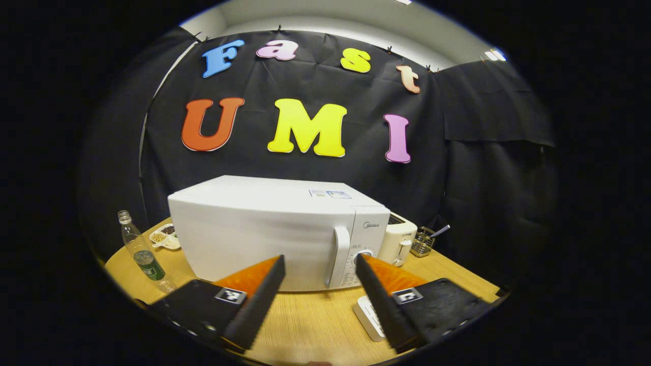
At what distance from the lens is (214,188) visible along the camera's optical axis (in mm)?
294

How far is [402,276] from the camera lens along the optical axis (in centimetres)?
9.2

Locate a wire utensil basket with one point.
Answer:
(423,243)

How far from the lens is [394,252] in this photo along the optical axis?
0.377m

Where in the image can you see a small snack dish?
[164,236]

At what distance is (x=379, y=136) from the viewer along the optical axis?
2.391 ft

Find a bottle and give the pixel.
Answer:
[140,248]

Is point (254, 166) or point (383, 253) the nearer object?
point (383, 253)

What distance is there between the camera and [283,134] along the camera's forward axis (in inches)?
25.64

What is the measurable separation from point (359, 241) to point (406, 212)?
0.696 metres

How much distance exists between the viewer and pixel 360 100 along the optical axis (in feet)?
2.349

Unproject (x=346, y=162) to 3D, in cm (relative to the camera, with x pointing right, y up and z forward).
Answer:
(10.4, 11.2, 72.0)

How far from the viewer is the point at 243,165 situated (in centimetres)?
62.6

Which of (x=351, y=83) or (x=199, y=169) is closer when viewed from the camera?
(x=199, y=169)

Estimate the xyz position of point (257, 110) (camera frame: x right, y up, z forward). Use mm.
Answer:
(-294, 373, 607)

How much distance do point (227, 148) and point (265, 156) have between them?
18.3 centimetres

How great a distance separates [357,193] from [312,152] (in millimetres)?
373

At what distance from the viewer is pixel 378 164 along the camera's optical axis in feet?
2.439

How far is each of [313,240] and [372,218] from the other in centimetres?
10.9

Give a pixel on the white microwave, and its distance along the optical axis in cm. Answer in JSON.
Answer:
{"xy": [264, 233], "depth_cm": 23.4}

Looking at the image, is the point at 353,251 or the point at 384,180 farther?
the point at 384,180
